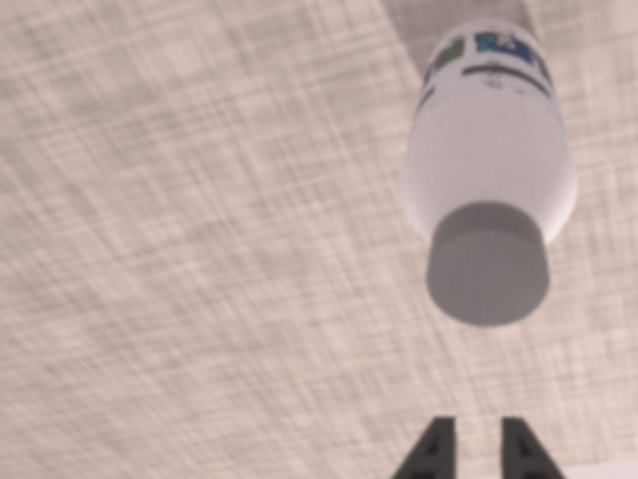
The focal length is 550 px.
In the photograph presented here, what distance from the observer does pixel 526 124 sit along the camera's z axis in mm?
143

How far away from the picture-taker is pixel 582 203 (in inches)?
10.25

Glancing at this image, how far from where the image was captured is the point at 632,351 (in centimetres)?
30.8

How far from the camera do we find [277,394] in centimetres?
40.4

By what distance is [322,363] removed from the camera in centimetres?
37.5

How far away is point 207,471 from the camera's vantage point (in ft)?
1.567
